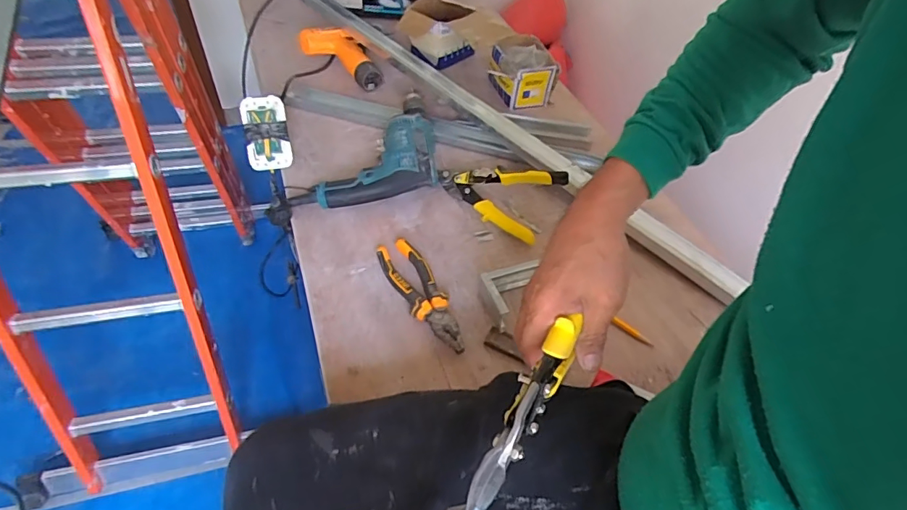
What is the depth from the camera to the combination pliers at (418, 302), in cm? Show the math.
Edges: (384, 246), (458, 354)
Physical span parallel to the image plane ≈ 17.1 cm
Span in pixels = √((458 - 384)² + (354 - 246)²) = 131 px
Focal length ≈ 490 px
Distance = focal length · physical span / span in pixels = 490 · 17.1 / 131 = 64.0 cm
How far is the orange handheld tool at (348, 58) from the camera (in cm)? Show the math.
Edges: (301, 30), (383, 81)
Physical span parallel to the image plane ≈ 19.8 cm
Span in pixels = √((383 - 301)² + (81 - 30)²) = 97 px
Distance = focal length · physical span / span in pixels = 490 · 19.8 / 97 = 100.0 cm
